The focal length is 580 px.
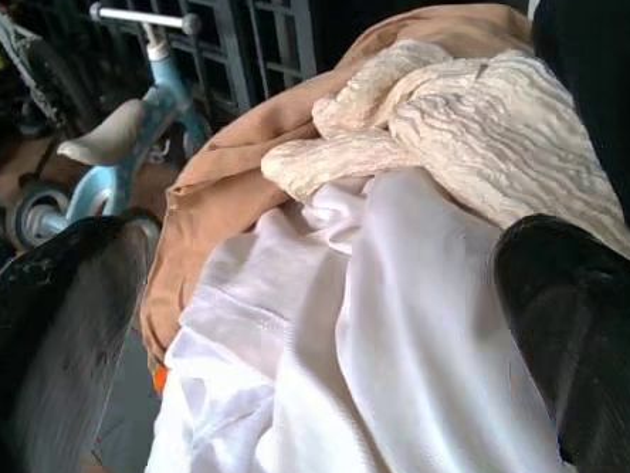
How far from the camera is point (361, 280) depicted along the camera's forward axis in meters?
0.132

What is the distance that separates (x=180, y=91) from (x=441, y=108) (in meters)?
1.042

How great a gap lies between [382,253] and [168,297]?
21.6 centimetres

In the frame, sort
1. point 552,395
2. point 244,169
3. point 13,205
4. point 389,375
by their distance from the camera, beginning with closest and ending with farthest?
point 552,395, point 389,375, point 244,169, point 13,205

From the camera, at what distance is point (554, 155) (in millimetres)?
134

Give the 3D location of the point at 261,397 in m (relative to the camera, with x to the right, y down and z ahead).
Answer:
(-0.017, 0.049, 0.179)

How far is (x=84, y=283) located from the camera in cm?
7.4

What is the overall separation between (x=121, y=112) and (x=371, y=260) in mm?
1031

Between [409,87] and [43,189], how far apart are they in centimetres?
106.5

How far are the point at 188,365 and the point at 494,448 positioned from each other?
0.138 meters

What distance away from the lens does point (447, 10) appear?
0.847ft

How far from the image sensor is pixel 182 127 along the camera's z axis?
1164 millimetres

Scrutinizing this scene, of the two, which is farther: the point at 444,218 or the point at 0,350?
the point at 444,218

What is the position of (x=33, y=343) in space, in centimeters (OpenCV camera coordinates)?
(-3.1, 1.2, 6.2)

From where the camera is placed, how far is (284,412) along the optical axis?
136mm

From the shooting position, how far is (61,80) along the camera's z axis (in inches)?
44.69

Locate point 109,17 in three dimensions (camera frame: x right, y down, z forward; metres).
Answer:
(-0.397, -0.423, 1.086)

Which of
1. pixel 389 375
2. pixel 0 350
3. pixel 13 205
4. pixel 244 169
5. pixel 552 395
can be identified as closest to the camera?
pixel 0 350

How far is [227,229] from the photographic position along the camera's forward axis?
11.08 inches

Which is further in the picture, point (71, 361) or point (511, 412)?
point (511, 412)

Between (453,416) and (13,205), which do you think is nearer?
(453,416)

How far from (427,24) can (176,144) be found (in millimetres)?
1016

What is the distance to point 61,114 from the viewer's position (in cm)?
120.5
